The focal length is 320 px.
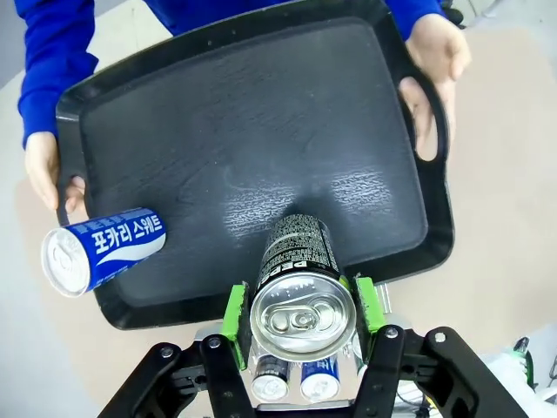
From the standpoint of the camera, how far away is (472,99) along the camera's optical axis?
43.2 centimetres

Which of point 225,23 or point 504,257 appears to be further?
point 504,257

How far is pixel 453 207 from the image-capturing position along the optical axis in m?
0.456

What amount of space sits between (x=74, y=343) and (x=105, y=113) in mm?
548

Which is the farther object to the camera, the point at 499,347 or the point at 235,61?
the point at 499,347

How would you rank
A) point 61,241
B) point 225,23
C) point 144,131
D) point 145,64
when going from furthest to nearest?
point 144,131 > point 145,64 > point 225,23 > point 61,241

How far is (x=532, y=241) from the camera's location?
44.4 cm

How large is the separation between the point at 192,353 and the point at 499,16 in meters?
1.704

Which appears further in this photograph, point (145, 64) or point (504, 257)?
point (504, 257)

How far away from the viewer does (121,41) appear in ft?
4.446

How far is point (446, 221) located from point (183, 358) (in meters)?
0.270

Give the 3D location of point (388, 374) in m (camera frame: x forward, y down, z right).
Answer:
(0.081, 0.048, 0.033)

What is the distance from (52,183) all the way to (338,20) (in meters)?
0.372

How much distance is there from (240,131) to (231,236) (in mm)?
107

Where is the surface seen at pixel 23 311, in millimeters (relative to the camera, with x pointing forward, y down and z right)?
(1265, 542, -1405)

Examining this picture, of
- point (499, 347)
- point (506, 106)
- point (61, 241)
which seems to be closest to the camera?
point (61, 241)

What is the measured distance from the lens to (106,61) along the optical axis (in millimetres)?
1372

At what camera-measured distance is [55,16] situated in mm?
289

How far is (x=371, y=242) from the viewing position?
1.021ft

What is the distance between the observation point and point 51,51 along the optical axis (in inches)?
11.98

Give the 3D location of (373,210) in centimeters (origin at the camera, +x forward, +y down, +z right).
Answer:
(30.6, -0.3, 9.6)

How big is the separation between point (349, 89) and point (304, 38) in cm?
7.1

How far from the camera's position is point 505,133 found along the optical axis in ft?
1.415
